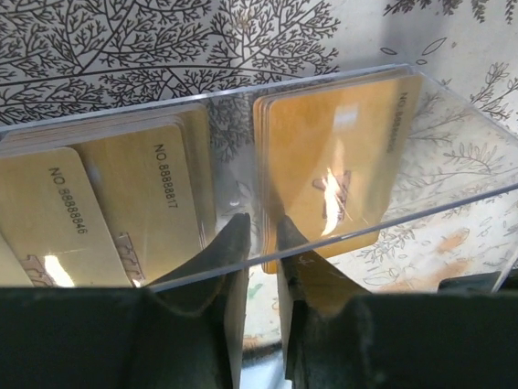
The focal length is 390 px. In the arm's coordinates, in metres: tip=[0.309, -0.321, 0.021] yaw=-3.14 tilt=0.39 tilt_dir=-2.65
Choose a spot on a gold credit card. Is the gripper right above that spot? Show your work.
Gold credit card: pixel (32, 188)
Spot straight below the gripper: (254, 208)
Gap right in the picture ≈ -0.067 m
Gap up in the picture ≈ 0.039 m
Picture right, in the arm's axes = (cos(yaw), sin(yaw)) = (cos(-3.14), sin(-3.14)) = (-1.000, -0.002)
Picture up, in the arm's axes = (-sin(yaw), cos(yaw)) = (0.002, -1.000)
Move = gap right × picture right + gap up × picture up = -0.067 × (-1.000, -0.002) + 0.039 × (0.002, -1.000) = (0.067, -0.039) m
New position = tip + move = (0.309, -0.321) + (0.067, -0.039) = (0.376, -0.360) m
Distance to move = √(0.067² + (-0.039)²) = 0.078 m
Lined up (within 0.02 m)? 0.078 ≥ 0.02, so no
